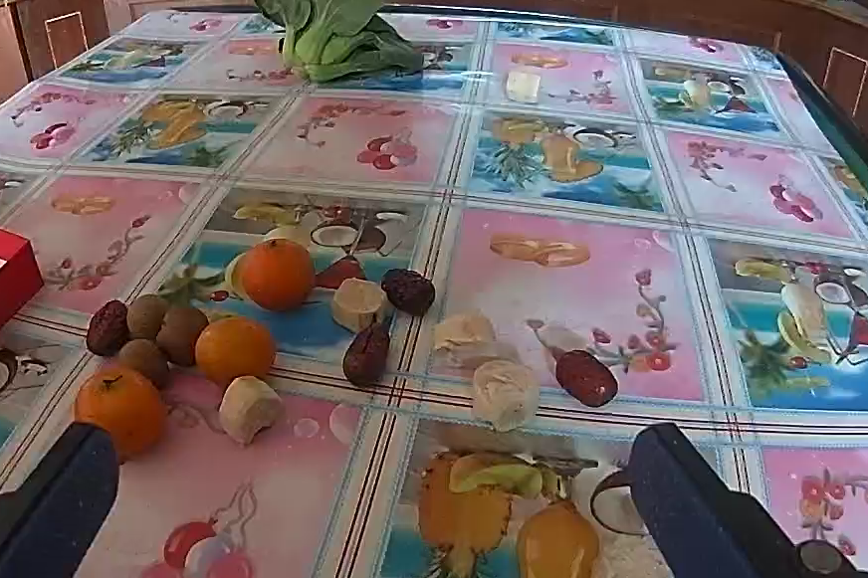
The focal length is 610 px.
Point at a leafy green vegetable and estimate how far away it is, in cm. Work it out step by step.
Position in the image: (333, 36)
Endpoints: (282, 56), (382, 4)
Apparent size = sqrt((382 - 282)^2 + (56 - 4)^2) = 113 px
Physical size ≈ 9.6 cm
Distance = focal length * physical size / apparent size = 610 * 9.6 / 113 = 51.8 cm
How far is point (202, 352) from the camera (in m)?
0.236
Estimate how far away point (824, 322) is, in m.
0.259
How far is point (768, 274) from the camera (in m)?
0.293
